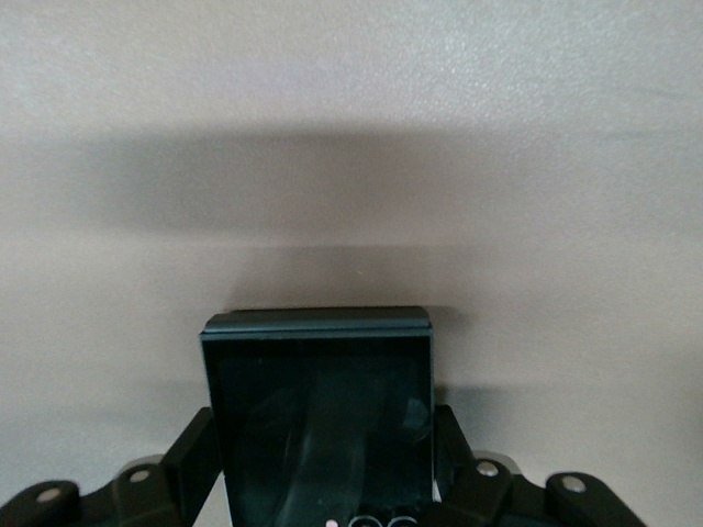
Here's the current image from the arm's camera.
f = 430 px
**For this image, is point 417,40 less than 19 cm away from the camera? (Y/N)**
Y.

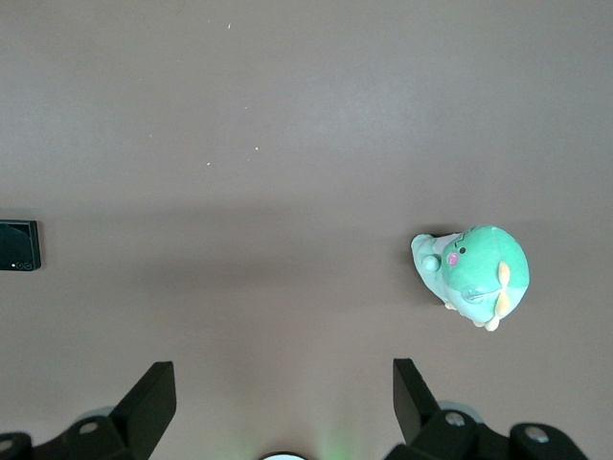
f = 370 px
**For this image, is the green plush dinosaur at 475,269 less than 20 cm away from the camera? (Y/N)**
N.

